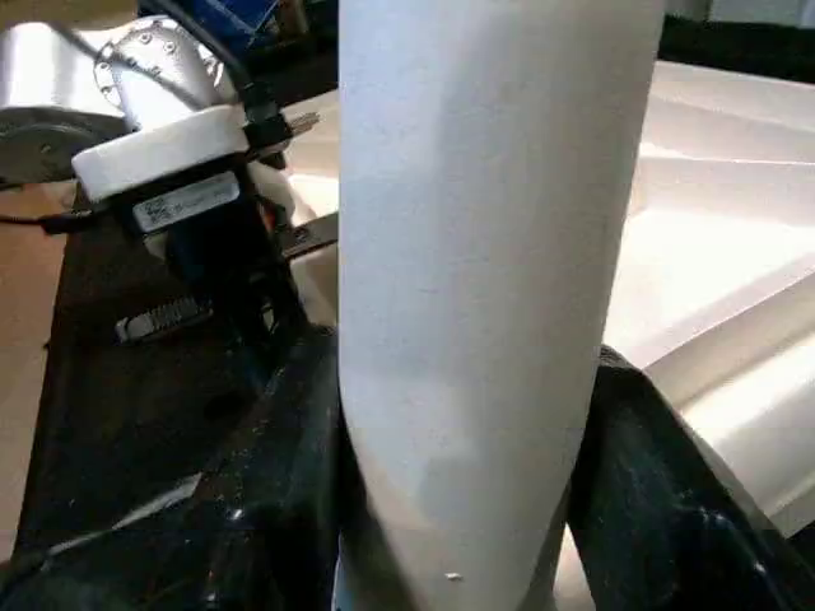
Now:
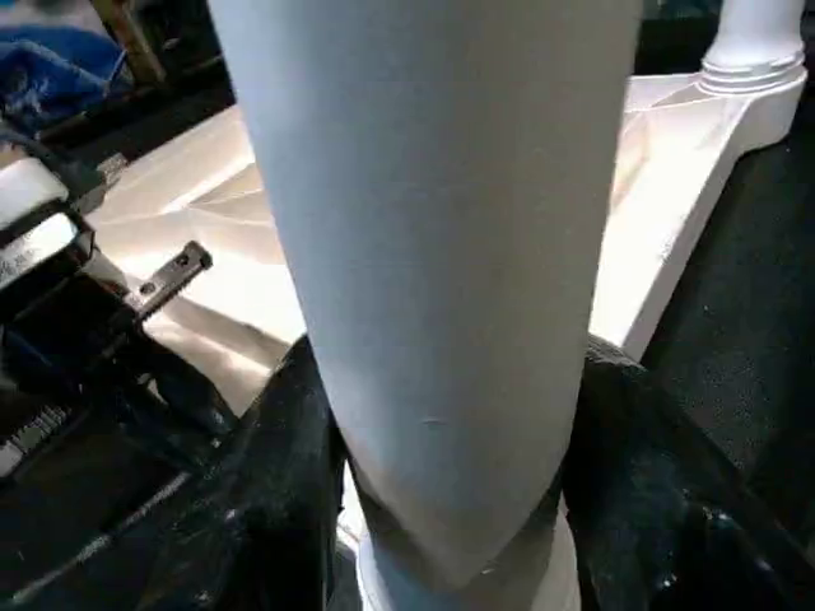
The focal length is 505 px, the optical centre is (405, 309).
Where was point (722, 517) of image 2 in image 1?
on the gripper
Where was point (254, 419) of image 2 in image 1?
on the gripper
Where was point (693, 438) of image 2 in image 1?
on the gripper
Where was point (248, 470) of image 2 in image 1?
on the gripper
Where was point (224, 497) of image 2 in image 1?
on the gripper
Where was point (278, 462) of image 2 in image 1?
on the gripper
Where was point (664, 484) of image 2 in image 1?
on the gripper
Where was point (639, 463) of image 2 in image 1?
on the gripper
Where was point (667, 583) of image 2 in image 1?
on the gripper
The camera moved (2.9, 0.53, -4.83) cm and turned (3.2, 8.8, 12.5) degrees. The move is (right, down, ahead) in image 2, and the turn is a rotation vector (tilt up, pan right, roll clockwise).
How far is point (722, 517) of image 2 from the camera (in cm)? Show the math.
Match in image 1: it moves with the camera, so can't triangulate
Depth by eye ≈ 5.8 cm
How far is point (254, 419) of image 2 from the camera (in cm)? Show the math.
Match in image 1: it moves with the camera, so can't triangulate
Depth by eye ≈ 7.4 cm
